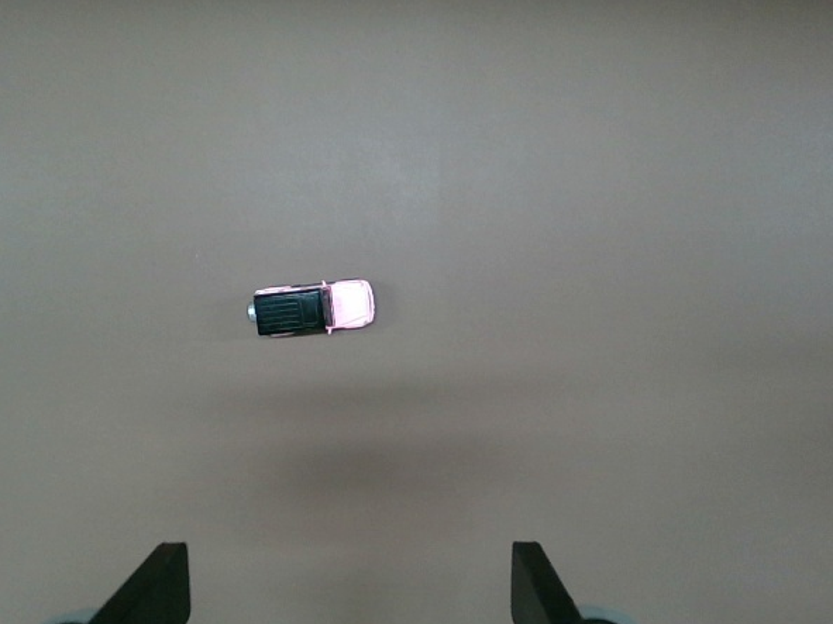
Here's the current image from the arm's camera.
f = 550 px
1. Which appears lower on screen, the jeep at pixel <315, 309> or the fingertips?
the fingertips
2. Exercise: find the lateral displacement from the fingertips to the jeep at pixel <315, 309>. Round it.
0.06 m left
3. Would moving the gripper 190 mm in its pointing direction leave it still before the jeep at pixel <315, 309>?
yes
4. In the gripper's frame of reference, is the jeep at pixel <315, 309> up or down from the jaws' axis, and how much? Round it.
0.06 m up
